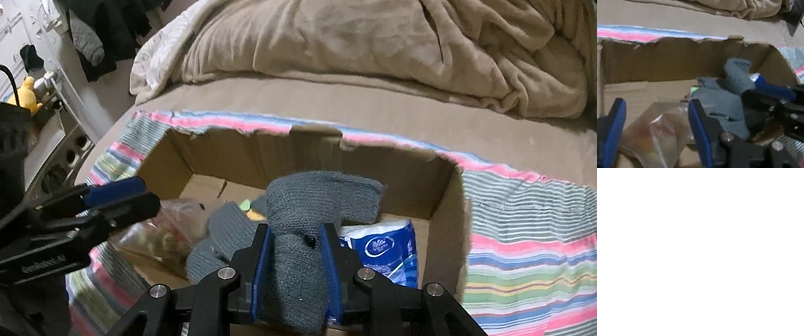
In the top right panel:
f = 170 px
The open cardboard box at (671, 59) and the spot at pixel (785, 56) differ in depth, and the closer of them is the open cardboard box at (671, 59).
The estimated depth of the spot at pixel (682, 59) from the camera is 19.6 centimeters.
Of the spot at pixel (793, 56) and the grey knitted sock at (738, 76), the more distant from the viewpoint is the spot at pixel (793, 56).
The 3D distance between the open cardboard box at (671, 59) and the grey knitted sock at (738, 76) comes to 8.1 centimeters.
Measured point to point, the spot at pixel (785, 56) and the spot at pixel (635, 21) are 37.1 centimeters apart.
Depth comparison of the spot at pixel (635, 21) and the spot at pixel (643, 150): the farther is the spot at pixel (635, 21).
